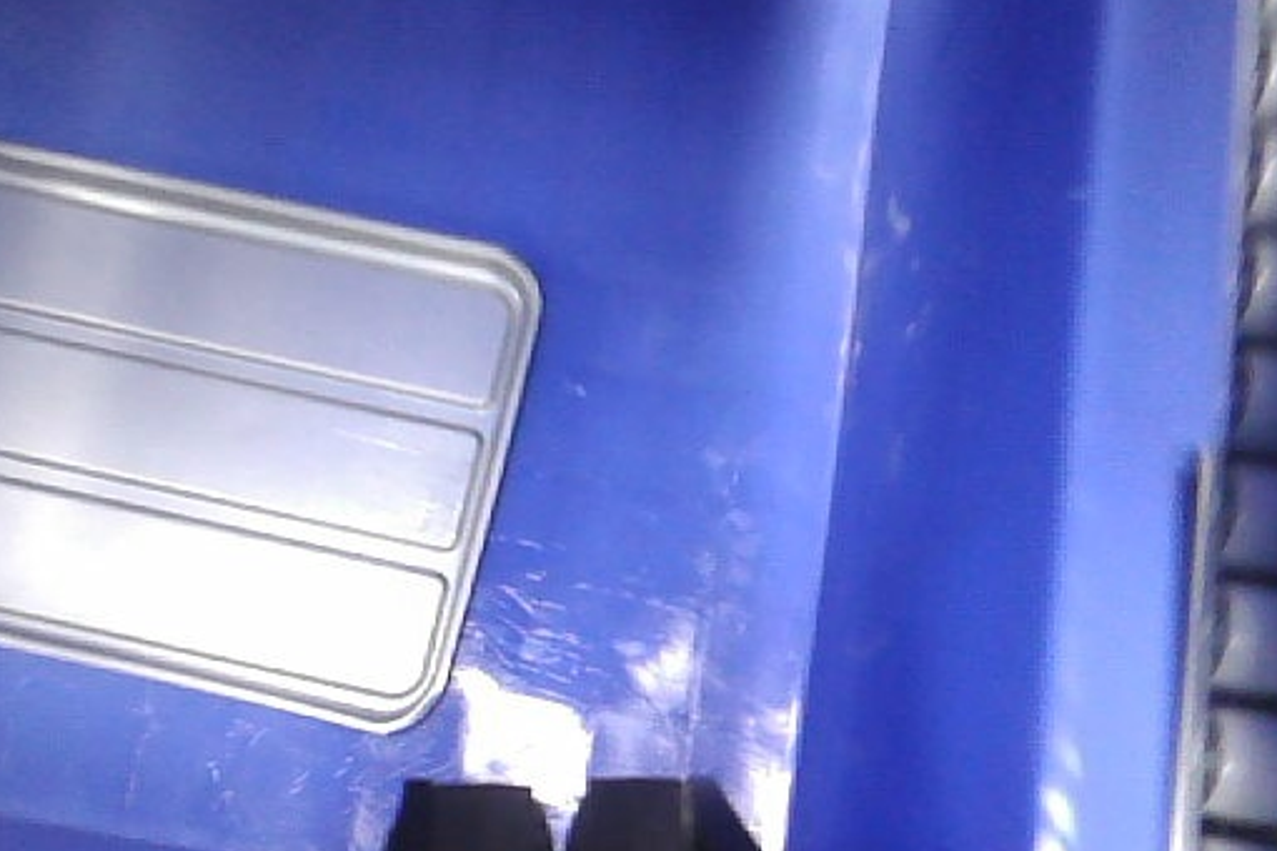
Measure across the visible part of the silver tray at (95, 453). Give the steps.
Physical size ≈ 14.6 cm
Edges: (48, 651), (161, 178)
Apparent size = √((161 − 48)² + (651 − 178)²) = 486 px
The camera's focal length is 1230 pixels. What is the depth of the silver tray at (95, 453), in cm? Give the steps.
Distance = focal length × physical size ÷ apparent size = 1230 × 14.6 ÷ 486 = 37.0 cm
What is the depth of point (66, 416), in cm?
36.0
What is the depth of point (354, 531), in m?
0.35
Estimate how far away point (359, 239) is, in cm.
37.4
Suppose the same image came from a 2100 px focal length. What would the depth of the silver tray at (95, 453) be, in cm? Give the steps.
Distance = focal length × physical size ÷ apparent size = 2100 × 14.6 ÷ 486 = 63.1 cm
